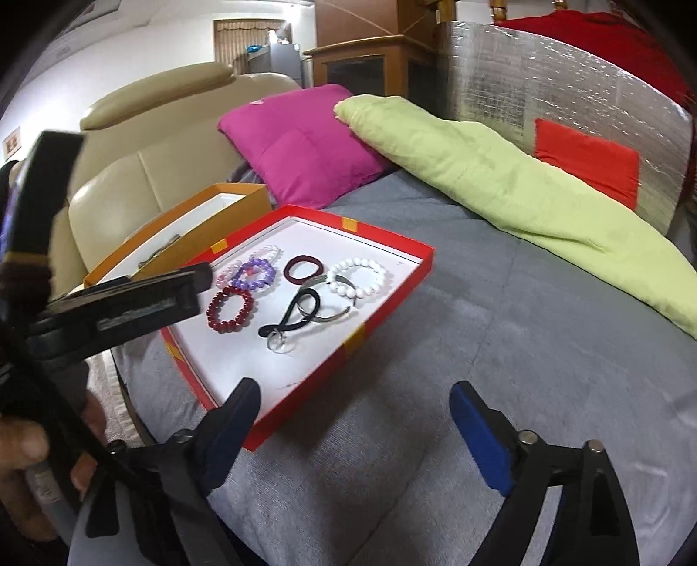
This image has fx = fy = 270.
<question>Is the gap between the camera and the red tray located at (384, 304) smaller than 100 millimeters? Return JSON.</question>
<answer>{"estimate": false}</answer>
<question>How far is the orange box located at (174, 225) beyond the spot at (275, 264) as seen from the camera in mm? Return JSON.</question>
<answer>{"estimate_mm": 91}</answer>
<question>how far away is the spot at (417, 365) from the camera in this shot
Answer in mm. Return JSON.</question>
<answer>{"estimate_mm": 223}</answer>
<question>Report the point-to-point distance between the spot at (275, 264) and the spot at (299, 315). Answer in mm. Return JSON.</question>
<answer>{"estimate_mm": 104}</answer>
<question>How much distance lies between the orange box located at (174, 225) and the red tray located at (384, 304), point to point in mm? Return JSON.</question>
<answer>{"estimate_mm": 449}</answer>
